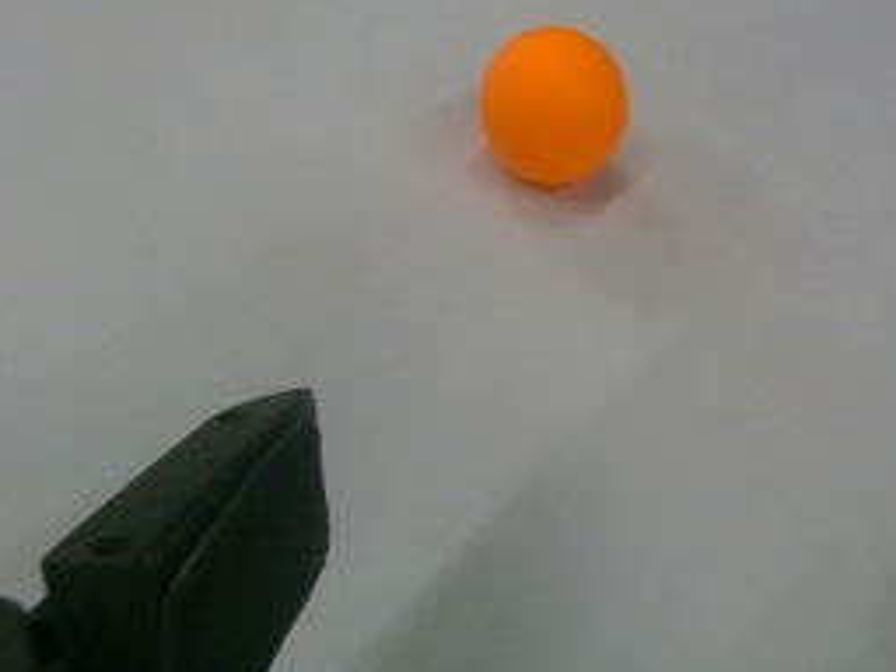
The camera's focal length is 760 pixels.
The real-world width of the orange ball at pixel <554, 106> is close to 38 millimetres.
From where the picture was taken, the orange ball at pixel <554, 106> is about 188 millimetres away.
